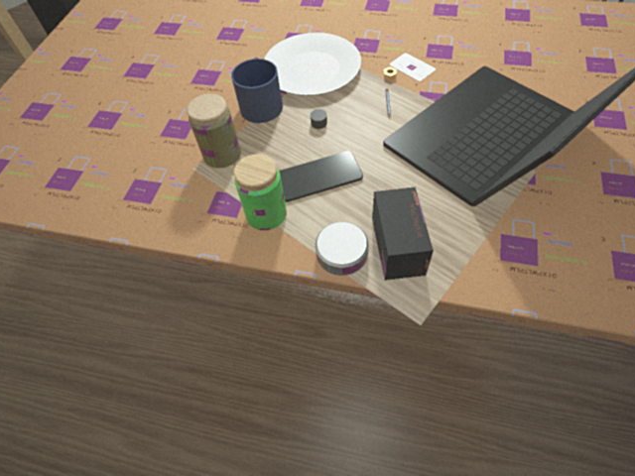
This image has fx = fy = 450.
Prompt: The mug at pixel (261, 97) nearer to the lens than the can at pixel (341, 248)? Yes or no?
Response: No

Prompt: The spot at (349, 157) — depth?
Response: 85.1 centimetres

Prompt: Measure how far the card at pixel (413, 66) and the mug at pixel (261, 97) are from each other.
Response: 35.6 centimetres

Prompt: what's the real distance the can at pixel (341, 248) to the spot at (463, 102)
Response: 43.1 centimetres

